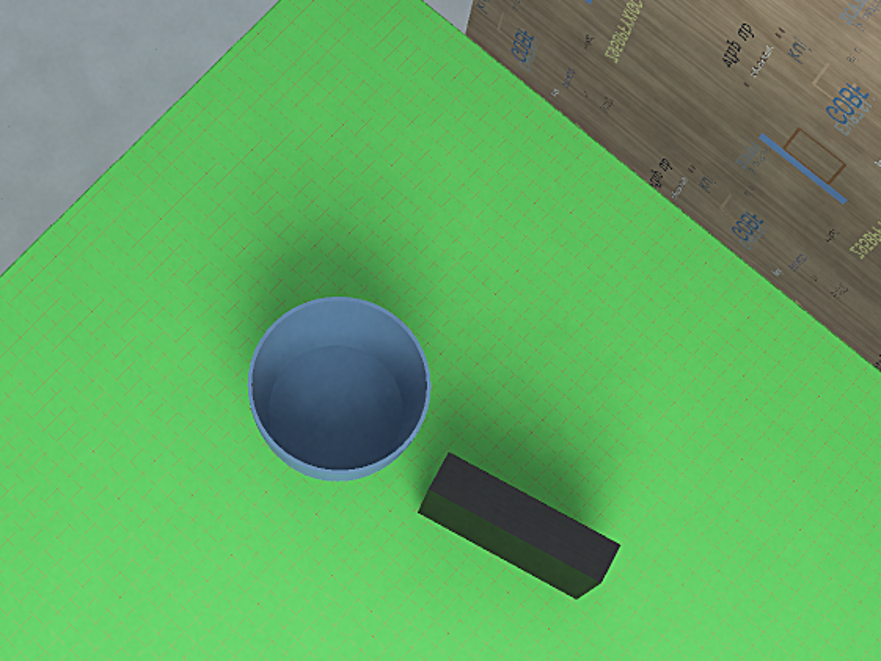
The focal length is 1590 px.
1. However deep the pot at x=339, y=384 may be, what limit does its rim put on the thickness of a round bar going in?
About 11.5 centimetres.
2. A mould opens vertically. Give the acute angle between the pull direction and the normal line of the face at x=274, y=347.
About 83°.
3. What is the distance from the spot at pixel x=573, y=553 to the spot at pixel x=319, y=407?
About 21.2 centimetres.
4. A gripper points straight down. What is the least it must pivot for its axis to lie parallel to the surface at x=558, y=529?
About 90°.
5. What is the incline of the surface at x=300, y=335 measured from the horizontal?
About 80°.
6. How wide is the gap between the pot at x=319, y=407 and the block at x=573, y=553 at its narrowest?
About 2.4 centimetres.
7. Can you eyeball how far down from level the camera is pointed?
About 73°.
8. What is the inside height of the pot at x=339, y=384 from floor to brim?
About 7.3 centimetres.
